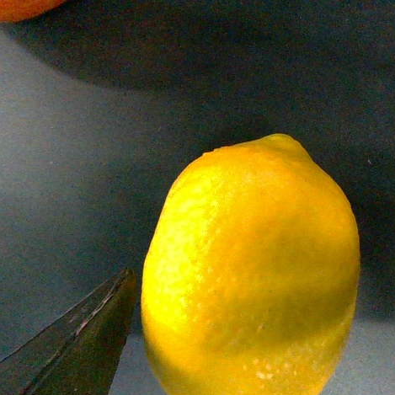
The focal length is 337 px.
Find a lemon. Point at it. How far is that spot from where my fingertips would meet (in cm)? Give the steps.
Where the fingertips would meet: pixel (268, 281), depth ≈ 10.0 cm
Lemon: pixel (250, 269), depth ≈ 7.2 cm
Ahead = object depth − fingertip depth = 7.2 − 10.0 = -2.8 cm
Right of the fingertips ≈ -0.6 cm
Down from the fingertips ≈ -0.9 cm
Straight-line distance = √(ahead² + right² + down²) = √((-2.8)² + (-0.6)² + (-0.9)²) = 3.0 cm
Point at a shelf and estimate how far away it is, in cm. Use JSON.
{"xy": [57, 169], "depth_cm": 12.9}
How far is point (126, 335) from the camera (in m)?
0.093
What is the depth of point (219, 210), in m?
0.073
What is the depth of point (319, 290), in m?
0.078
